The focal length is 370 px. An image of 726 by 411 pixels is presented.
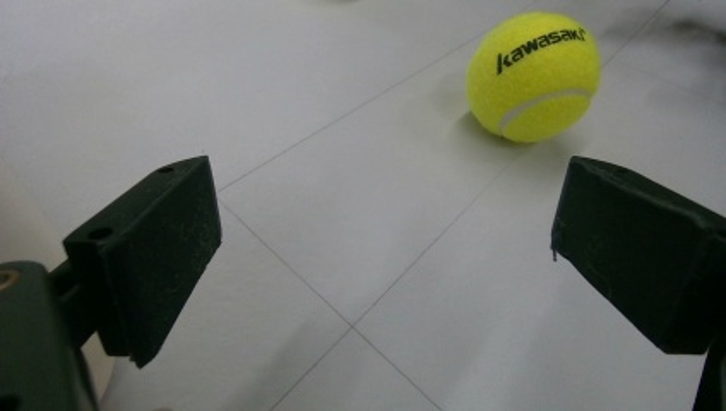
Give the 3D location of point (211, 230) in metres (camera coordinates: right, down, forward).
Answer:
(-0.038, 0.006, 0.092)

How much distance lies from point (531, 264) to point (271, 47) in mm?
224

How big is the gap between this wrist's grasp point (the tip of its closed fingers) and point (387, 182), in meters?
0.084

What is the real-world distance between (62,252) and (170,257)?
4.32 inches

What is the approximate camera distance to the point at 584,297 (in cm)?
15.8

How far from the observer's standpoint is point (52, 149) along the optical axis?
0.186 meters

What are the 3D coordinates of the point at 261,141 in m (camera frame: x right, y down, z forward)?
(-0.055, -0.035, 0.203)

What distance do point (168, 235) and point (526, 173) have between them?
185 mm

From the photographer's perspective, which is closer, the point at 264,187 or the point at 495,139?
the point at 264,187

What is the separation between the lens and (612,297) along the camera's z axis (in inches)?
3.00

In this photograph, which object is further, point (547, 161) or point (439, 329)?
point (547, 161)

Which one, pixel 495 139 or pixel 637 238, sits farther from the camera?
pixel 495 139

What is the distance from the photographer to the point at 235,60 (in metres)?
0.252

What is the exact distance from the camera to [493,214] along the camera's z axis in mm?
183

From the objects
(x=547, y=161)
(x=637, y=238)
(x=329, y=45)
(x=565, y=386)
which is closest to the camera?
(x=637, y=238)

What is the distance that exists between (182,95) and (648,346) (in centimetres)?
26.5

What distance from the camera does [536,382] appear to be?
133 millimetres

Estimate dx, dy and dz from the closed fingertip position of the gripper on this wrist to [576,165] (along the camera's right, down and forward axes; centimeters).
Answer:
(4.3, -0.4, -2.5)

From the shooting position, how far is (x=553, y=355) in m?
0.141

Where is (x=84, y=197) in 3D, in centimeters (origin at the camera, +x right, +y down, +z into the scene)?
(-12.7, -0.4, 16.8)

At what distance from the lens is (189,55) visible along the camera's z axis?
0.824ft

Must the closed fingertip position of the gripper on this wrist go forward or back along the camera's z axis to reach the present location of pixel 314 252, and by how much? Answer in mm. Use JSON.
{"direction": "forward", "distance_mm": 53}

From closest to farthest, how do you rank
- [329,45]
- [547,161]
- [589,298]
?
1. [589,298]
2. [547,161]
3. [329,45]

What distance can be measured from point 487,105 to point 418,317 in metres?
0.117

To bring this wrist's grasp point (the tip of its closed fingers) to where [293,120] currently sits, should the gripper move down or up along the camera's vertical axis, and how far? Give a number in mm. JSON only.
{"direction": "up", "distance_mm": 45}

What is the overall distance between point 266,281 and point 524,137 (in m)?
0.151

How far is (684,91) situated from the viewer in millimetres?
275
